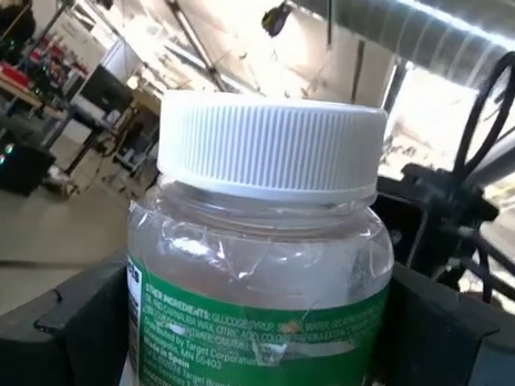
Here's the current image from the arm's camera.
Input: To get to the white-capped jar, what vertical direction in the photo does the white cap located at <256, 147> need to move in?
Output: down
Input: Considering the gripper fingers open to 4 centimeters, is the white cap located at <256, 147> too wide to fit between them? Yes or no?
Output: no
